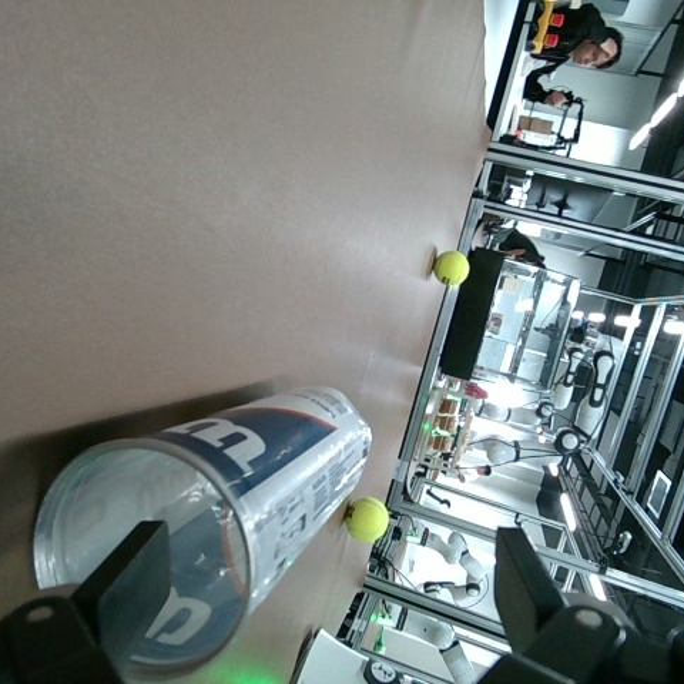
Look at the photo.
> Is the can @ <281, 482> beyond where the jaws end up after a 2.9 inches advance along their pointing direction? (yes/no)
No
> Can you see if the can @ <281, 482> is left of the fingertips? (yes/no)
Yes
